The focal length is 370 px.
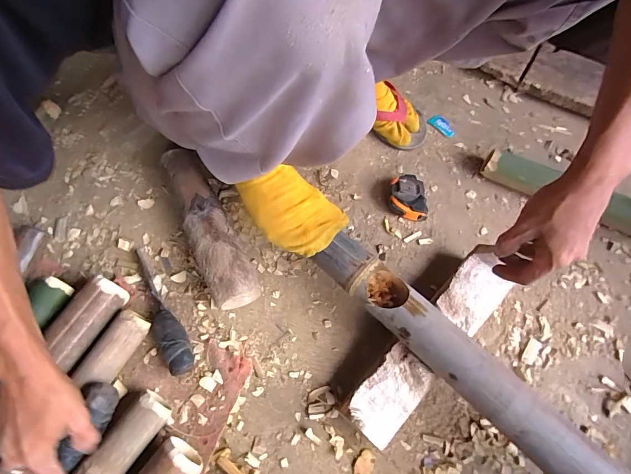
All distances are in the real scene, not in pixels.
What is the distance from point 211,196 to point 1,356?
30.7 cm

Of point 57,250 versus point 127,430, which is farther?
point 57,250

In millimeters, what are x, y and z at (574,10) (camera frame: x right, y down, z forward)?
(245, -216, 373)

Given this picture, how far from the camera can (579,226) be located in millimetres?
353

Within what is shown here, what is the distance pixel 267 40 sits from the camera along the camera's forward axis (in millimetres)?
142

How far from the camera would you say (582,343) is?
55.0 cm

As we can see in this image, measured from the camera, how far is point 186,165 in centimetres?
54.8

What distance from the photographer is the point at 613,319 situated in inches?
22.39

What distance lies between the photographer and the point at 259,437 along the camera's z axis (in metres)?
0.47

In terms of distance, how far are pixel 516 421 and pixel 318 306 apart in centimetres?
26.7

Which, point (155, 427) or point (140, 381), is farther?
point (140, 381)

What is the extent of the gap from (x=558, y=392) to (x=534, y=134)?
0.43m

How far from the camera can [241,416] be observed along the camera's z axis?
0.48m

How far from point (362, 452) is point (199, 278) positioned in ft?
1.06

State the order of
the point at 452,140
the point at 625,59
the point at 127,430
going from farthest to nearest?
the point at 452,140, the point at 127,430, the point at 625,59

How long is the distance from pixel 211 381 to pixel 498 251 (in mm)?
386

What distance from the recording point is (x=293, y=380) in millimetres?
508

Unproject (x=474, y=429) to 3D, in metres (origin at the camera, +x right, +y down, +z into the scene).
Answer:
(0.200, 0.245, 0.491)

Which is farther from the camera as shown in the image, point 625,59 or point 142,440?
point 142,440

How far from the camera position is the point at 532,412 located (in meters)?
0.41

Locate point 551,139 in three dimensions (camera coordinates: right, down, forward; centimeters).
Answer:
(41.1, -17.1, 68.7)

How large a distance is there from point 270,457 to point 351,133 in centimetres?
42.2

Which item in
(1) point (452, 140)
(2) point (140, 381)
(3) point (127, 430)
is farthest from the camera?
(1) point (452, 140)
